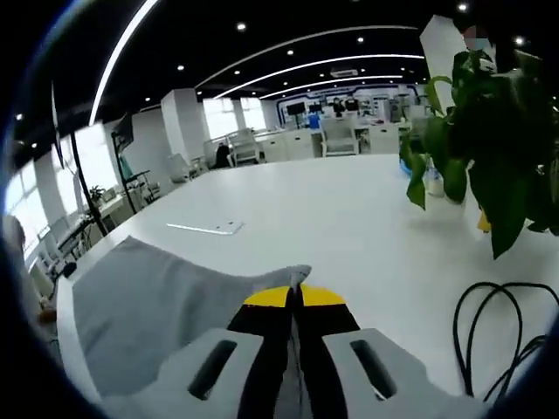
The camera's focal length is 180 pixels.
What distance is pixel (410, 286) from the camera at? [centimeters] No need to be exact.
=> 17 centimeters
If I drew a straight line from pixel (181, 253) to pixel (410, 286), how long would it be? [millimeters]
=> 414 millimeters
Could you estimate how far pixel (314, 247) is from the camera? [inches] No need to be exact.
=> 11 inches
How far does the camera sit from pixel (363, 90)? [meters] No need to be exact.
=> 4.96 meters
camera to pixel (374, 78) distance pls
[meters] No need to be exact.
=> 4.65 meters
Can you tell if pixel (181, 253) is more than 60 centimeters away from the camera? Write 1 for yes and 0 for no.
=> 0
